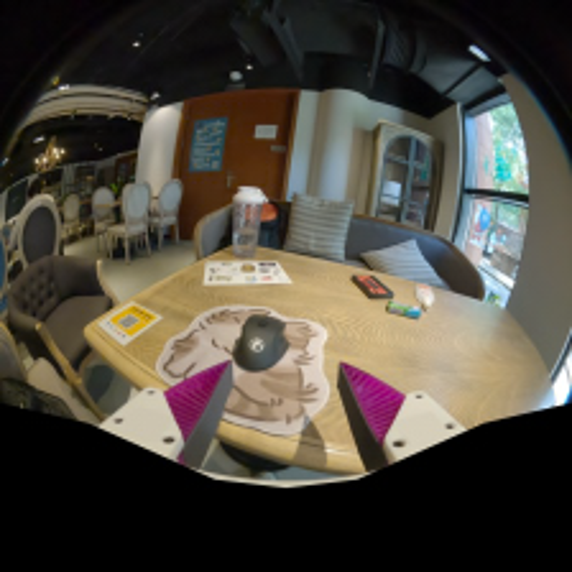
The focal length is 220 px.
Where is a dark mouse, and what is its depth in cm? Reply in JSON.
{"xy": [264, 343], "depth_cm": 29.9}
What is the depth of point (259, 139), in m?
2.594
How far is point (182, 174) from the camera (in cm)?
297.9
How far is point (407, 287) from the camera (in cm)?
64.4
